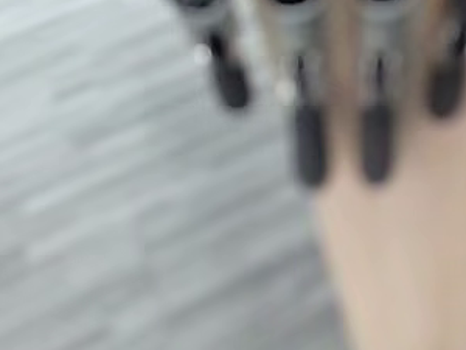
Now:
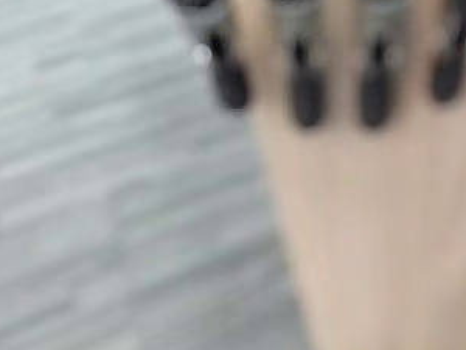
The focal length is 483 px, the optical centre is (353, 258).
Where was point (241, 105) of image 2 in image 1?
on the gripper
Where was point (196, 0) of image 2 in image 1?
on the gripper
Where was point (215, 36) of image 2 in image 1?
on the gripper
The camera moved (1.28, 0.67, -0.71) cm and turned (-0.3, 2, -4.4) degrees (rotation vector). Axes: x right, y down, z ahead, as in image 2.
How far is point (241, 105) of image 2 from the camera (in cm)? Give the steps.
In image 1: it moves with the camera, so can't triangulate
Depth ~ 16.5 cm
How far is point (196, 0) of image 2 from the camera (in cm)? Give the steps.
In image 1: it moves with the camera, so can't triangulate
Depth ~ 13.6 cm
